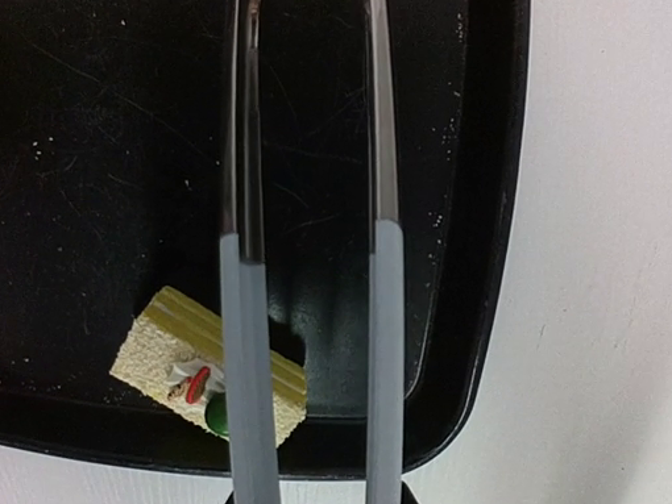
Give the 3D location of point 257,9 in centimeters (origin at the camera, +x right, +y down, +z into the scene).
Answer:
(-2.7, -8.7, 14.6)

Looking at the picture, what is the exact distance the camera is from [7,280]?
6.15 inches

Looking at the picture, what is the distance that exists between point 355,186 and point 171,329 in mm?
81

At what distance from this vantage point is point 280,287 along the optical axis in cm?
17.0

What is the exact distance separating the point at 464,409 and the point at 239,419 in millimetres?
117

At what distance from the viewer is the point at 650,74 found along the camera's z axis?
16.5 cm

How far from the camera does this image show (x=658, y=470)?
0.739 ft

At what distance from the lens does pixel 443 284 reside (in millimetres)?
174

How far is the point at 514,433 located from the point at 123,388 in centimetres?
18.4

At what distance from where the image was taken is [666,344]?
20.0 cm

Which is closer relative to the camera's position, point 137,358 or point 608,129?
point 137,358

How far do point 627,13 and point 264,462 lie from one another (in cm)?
22.4

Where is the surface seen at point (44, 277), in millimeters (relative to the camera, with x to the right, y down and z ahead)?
(-119, 9, 158)

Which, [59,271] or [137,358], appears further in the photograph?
[59,271]

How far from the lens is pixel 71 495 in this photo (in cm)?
18.4

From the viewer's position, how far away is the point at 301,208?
0.538 ft

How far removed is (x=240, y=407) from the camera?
0.240ft

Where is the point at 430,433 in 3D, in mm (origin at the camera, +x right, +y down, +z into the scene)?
(39, 73, 171)

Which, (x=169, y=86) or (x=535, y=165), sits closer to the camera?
(x=169, y=86)

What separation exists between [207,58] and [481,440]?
0.204 meters

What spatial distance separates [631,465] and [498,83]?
9.48 inches
